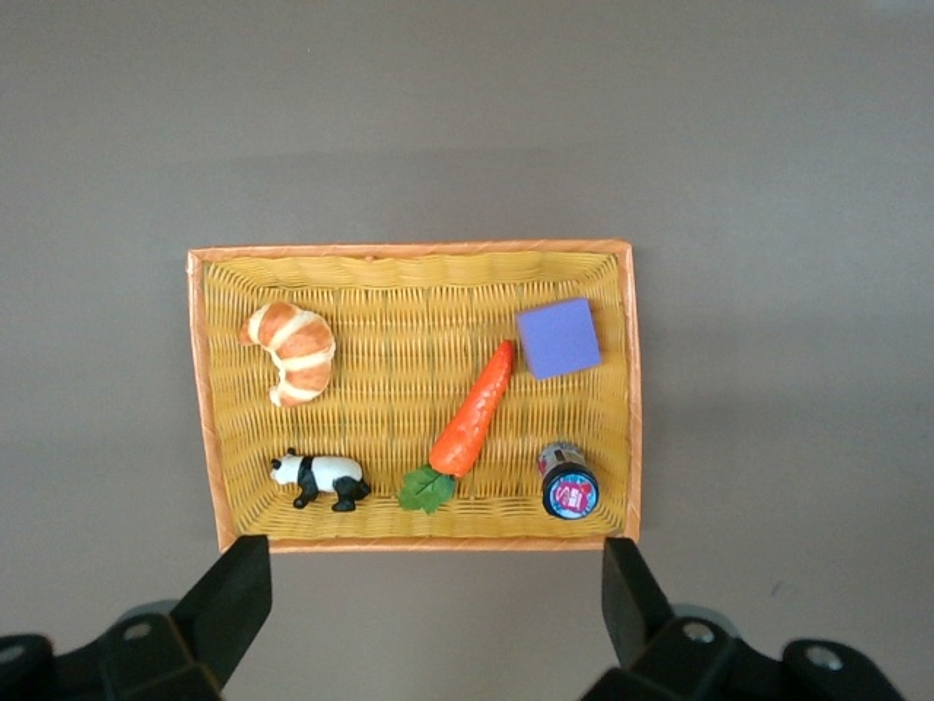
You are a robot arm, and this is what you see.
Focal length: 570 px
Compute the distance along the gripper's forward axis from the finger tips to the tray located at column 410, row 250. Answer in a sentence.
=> Projected onto the approach axis, the distance from the fingertips to the tray located at column 410, row 250 comes to 34.3 centimetres.
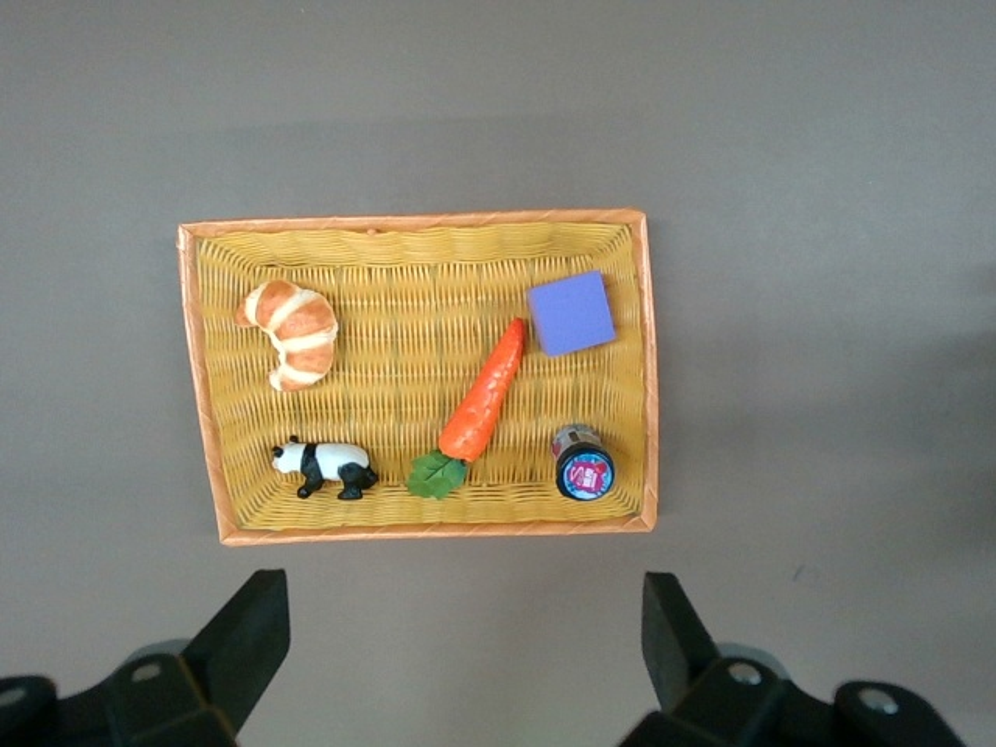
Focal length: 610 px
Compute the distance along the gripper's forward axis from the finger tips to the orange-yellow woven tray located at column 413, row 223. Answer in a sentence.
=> Projected onto the approach axis, the distance from the fingertips to the orange-yellow woven tray located at column 413, row 223 comes to 35.2 centimetres.
